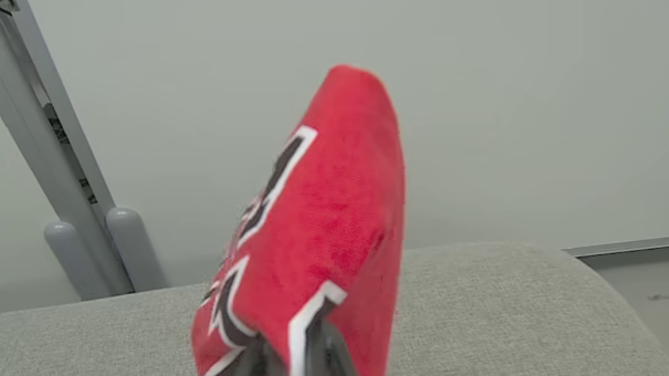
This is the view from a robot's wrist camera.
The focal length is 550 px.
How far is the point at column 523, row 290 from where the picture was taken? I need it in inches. About 14.0 inches from the camera.
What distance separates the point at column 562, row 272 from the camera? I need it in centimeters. About 37.0 centimeters.
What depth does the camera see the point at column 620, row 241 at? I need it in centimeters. The point at column 620, row 241 sits about 80.7 centimeters away.
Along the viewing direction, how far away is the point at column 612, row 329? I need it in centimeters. About 32.9 centimeters.
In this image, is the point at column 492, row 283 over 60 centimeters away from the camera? No
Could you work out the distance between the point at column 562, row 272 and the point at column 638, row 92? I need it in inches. Looks like 13.9 inches.
